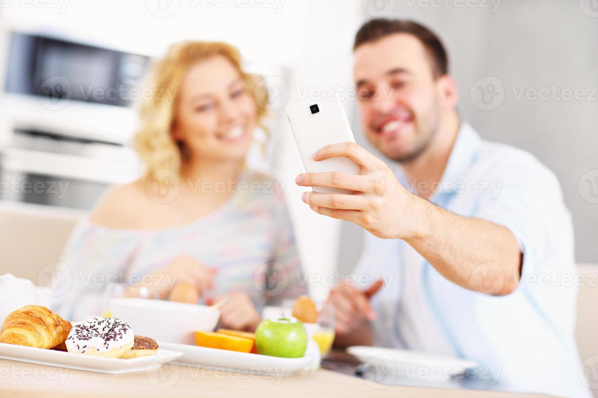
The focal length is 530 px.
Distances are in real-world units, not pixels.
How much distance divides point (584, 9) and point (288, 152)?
4.49ft

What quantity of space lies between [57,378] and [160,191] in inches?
64.0

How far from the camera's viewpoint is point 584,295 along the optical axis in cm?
154

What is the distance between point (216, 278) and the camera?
208cm

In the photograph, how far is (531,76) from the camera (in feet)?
7.29

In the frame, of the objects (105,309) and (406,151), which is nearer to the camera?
(105,309)

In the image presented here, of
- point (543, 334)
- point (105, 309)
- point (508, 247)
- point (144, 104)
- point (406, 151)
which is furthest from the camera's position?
point (144, 104)

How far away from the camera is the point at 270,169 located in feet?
7.86

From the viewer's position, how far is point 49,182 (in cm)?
235

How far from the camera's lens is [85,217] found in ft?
6.36

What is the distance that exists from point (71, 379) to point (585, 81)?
7.08ft

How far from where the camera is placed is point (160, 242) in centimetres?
209

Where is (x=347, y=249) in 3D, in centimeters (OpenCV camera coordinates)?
(24, 25, 260)

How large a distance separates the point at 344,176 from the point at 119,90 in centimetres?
189

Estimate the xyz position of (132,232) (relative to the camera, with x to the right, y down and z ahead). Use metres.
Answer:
(-0.65, 0.13, 2.05)

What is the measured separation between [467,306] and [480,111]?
3.76 feet

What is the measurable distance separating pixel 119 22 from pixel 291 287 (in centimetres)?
143

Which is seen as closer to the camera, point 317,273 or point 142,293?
point 142,293

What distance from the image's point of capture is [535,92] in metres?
2.20

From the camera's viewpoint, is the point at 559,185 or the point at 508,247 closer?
the point at 508,247

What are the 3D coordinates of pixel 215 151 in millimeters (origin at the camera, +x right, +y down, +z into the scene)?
(-347, -197, 2191)

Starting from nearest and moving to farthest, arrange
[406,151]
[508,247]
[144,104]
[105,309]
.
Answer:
[105,309], [508,247], [406,151], [144,104]

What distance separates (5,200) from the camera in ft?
7.70
